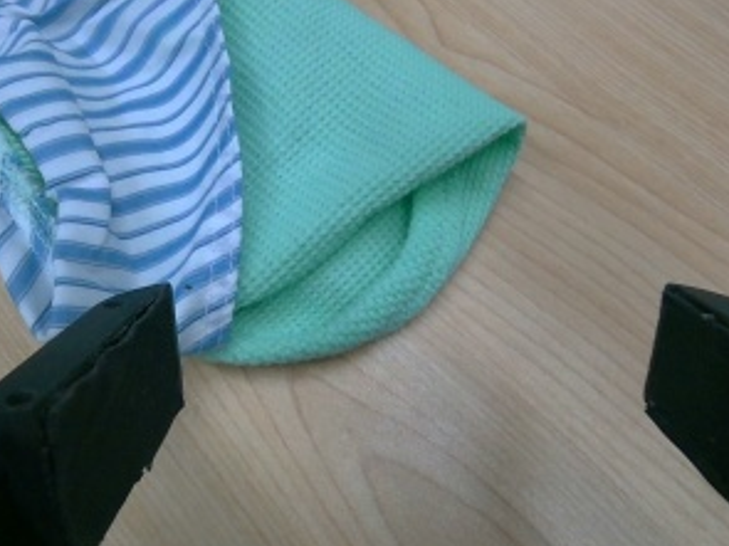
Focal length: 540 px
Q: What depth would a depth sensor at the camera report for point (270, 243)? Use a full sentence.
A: From the viewpoint of this photo, point (270, 243) is 14.1 centimeters away.
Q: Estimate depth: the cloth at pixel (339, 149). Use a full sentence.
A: The camera is separated from the cloth at pixel (339, 149) by 14.9 centimeters.
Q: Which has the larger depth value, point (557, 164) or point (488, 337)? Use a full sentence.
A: In terms of distance to the camera, between point (557, 164) and point (488, 337) the larger belongs to point (557, 164).
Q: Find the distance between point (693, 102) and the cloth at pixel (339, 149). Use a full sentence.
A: Point (693, 102) and the cloth at pixel (339, 149) are 12.7 centimeters apart.
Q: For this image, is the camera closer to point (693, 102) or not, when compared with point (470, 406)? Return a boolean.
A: false
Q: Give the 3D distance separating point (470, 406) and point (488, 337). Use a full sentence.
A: Taking depth into account, point (470, 406) and point (488, 337) are 2.0 centimeters apart.
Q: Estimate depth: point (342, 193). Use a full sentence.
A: The distance between the lens and point (342, 193) is 14.4 centimeters.
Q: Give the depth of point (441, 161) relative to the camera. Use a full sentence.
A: Measured from the camera, point (441, 161) is 14.7 centimeters away.
